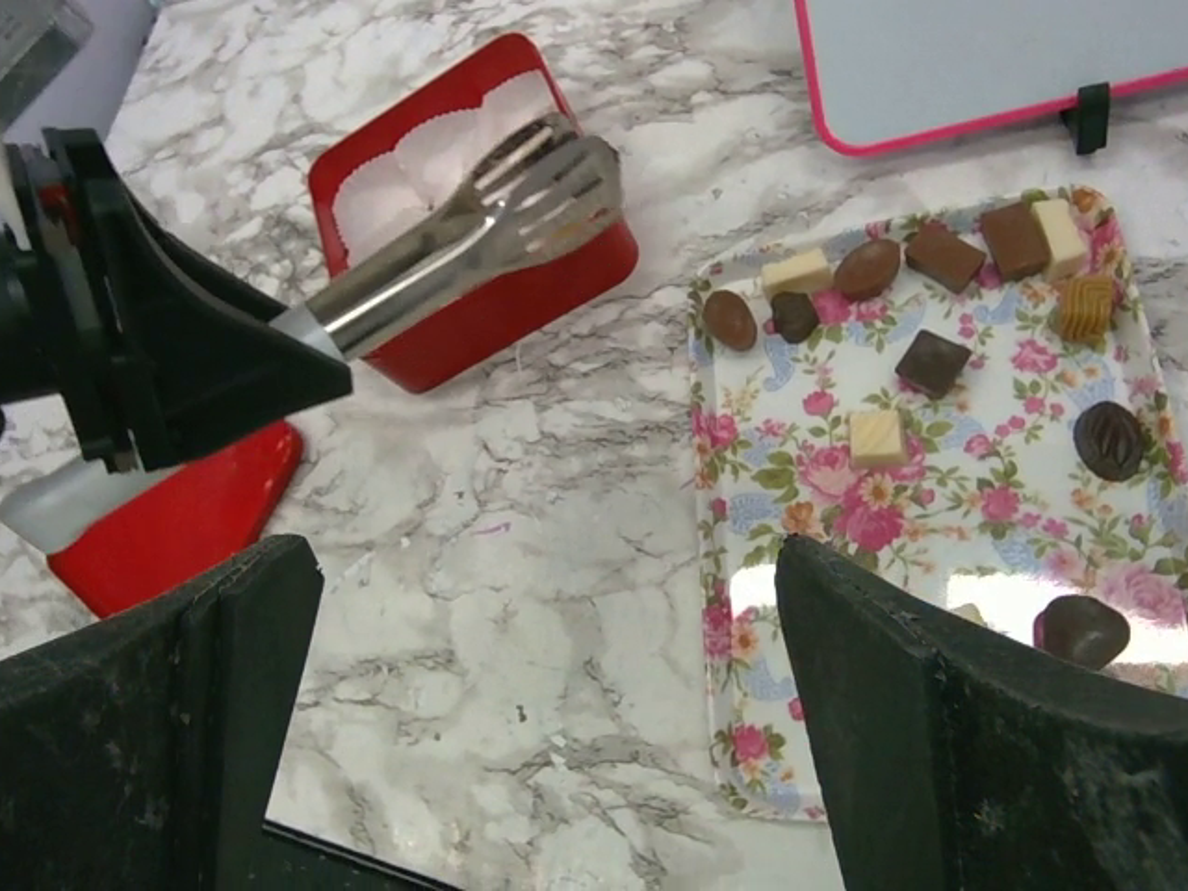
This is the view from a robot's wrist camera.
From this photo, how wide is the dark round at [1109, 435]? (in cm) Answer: I'd say 2.8 centimetres.
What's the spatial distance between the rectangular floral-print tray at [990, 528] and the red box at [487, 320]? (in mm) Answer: Roughly 296 millimetres in a straight line.
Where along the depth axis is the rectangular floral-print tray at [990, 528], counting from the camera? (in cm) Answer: It's 37.2 centimetres away.
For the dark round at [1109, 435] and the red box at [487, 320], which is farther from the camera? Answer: Farther: the red box
